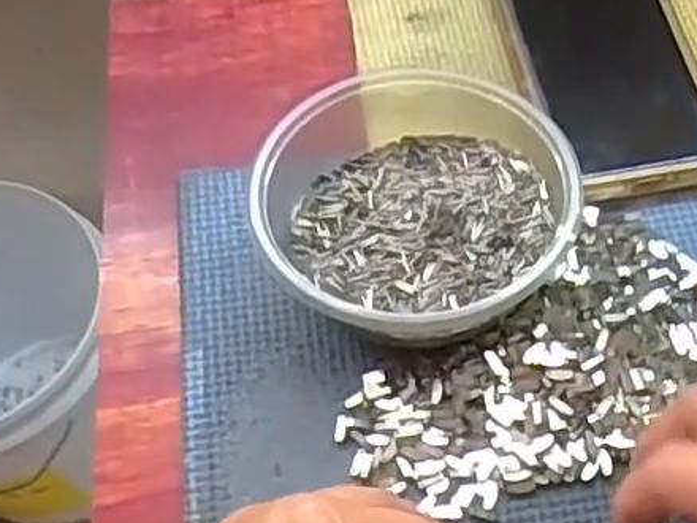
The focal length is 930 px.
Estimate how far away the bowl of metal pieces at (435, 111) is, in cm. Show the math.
Endpoints: (247, 202), (584, 202)
Actual size ≈ 12.6 cm
Apparent size = 584 − 247 = 337 px
Depth = focal length × actual size / apparent size = 930 × 12.6 / 337 = 34.8 cm
